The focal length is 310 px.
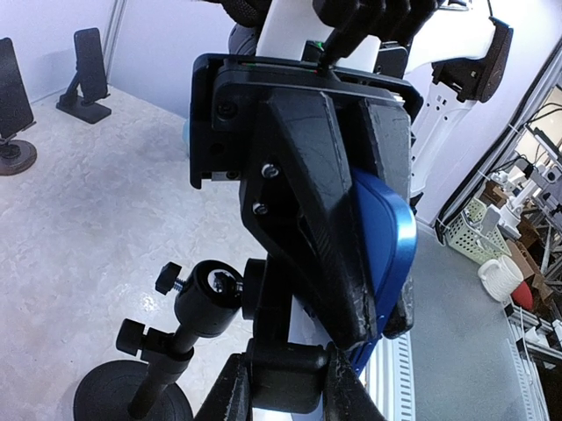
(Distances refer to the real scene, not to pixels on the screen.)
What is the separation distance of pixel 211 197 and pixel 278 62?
0.418m

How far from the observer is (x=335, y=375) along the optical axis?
0.239 feet

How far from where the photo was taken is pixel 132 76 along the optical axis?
0.720m

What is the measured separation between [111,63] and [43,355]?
0.772m

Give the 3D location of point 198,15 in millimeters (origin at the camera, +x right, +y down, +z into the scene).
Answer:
(-193, -457, 607)

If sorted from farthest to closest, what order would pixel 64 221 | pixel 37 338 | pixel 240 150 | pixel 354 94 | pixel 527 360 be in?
pixel 527 360, pixel 64 221, pixel 37 338, pixel 240 150, pixel 354 94

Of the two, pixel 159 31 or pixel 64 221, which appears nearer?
pixel 64 221

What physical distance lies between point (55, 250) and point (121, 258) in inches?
3.45

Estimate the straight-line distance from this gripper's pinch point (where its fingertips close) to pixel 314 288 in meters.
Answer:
0.028

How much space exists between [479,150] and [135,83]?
913 millimetres

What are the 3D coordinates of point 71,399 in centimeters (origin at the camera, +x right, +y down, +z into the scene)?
(-19.5, 17.5, 20.3)

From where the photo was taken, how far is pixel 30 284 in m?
0.260

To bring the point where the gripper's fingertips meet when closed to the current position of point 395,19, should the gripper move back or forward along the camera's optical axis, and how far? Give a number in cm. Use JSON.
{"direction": "back", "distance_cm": 2.1}

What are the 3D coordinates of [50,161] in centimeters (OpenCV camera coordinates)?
(-37.2, -7.9, 39.9)

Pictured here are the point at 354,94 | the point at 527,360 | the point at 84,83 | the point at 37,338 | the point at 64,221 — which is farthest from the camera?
the point at 527,360

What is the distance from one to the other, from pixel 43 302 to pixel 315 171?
335 millimetres

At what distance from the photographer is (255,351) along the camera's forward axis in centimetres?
8.3

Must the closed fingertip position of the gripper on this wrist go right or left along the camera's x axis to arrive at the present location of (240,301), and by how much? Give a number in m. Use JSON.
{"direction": "left", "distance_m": 0.021}

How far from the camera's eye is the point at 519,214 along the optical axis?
3.551 feet

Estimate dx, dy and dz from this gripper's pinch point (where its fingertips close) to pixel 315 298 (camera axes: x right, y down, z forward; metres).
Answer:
(0.009, -0.023, 0.001)

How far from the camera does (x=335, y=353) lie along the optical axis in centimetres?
8.2

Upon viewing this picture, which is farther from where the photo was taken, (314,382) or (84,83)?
(84,83)

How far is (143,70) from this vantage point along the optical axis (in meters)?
0.705

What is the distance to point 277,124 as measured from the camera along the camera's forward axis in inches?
3.51

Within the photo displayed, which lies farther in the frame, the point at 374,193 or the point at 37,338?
the point at 37,338

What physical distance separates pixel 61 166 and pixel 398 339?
23.50 inches

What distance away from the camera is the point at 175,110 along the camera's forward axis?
756 mm
